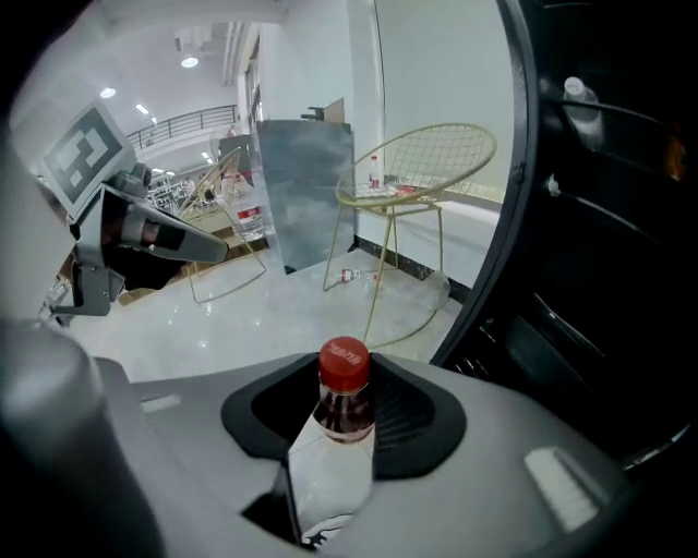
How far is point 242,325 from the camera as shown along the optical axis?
0.644m

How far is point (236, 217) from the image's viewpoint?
1.090 meters

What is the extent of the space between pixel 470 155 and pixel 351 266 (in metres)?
0.863

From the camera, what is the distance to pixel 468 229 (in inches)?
21.14

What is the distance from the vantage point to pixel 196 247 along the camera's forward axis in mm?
123

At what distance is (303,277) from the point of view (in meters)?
0.926

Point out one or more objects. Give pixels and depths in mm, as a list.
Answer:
- soda bottle (345, 398): 95 mm

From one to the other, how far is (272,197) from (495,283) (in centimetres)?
86.8

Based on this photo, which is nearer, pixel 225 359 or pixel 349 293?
pixel 225 359

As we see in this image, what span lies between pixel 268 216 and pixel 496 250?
92.7cm

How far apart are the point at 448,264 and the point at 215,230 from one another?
1.859 m

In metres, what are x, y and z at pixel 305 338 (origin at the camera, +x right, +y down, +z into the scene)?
(-0.140, 0.235, 0.587)

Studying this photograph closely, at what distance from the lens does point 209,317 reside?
68.0 cm

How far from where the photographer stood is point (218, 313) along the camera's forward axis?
0.704 m

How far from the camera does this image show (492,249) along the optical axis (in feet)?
0.668

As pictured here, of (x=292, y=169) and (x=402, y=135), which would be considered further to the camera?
(x=292, y=169)

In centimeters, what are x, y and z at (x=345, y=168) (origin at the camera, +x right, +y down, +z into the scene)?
(0.8, -61.5, 86.3)
